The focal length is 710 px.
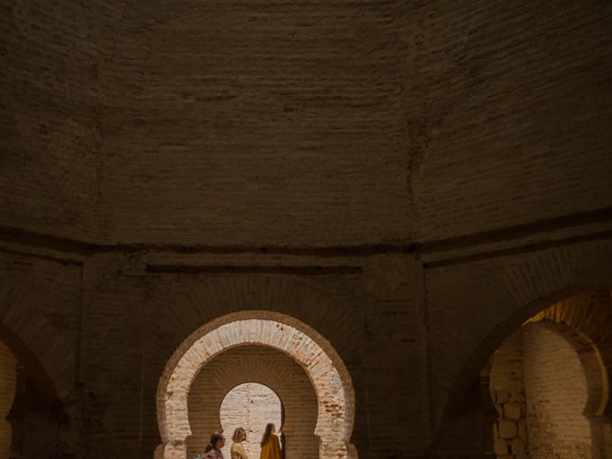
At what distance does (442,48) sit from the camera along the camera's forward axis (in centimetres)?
850

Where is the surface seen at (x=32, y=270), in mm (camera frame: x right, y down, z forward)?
(-3057, 459, 7715)

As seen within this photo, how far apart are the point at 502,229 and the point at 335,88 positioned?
264 centimetres

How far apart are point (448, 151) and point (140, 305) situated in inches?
159

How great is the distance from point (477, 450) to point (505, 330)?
1433 millimetres

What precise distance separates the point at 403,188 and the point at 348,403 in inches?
105

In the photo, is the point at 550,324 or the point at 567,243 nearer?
the point at 567,243

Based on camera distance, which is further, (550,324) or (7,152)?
(550,324)

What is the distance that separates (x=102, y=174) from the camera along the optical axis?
8.37 m

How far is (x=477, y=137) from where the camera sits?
8.30 meters

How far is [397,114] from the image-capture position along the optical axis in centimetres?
878

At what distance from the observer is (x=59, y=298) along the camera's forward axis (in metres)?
7.87

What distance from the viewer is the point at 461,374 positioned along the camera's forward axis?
26.4 ft

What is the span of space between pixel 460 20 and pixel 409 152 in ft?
5.27

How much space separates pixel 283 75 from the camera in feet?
28.7

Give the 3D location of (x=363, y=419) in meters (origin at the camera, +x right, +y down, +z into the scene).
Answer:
(0.66, 2.19, 8.16)

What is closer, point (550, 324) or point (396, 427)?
point (396, 427)

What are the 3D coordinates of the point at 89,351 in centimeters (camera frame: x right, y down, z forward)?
(-247, 139, 788)

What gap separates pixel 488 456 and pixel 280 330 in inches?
199

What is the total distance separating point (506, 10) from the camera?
8.07 m

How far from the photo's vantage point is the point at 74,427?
7730 mm
